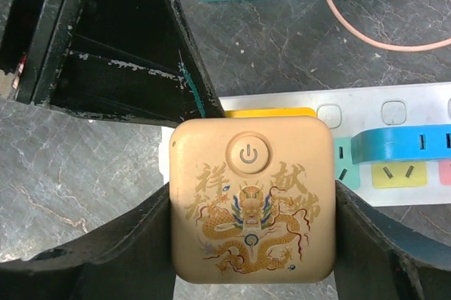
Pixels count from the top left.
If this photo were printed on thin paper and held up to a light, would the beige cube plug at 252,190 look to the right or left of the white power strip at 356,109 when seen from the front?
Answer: left
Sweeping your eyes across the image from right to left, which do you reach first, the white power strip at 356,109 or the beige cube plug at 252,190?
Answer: the white power strip
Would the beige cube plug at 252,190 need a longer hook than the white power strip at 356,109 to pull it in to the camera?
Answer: no
